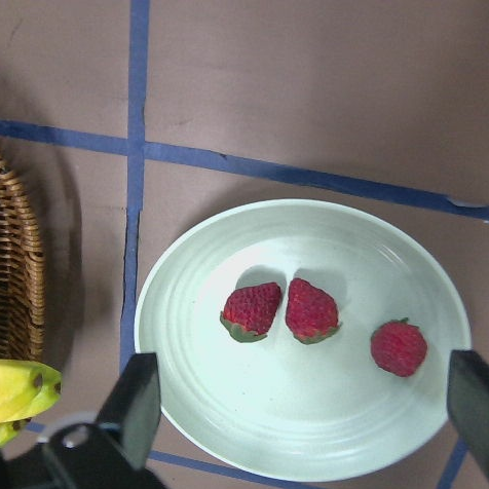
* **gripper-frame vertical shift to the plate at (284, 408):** down by 4.1in
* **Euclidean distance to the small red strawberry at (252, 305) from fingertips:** 4.4in
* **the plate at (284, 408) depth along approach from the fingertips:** 5.8in
